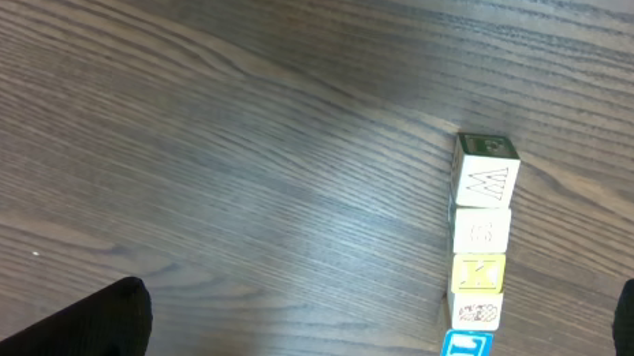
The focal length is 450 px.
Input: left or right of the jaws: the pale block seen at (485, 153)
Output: Right.
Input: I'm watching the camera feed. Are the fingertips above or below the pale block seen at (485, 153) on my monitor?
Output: Below.
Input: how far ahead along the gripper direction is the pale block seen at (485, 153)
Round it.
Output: About 5 inches.
